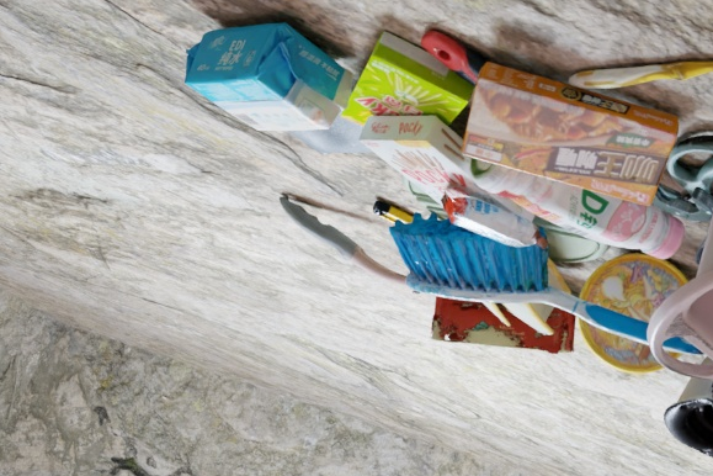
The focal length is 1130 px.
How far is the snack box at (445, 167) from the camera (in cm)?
99.6
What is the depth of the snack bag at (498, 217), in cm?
99.1
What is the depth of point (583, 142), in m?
0.84
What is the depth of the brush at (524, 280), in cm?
106.7
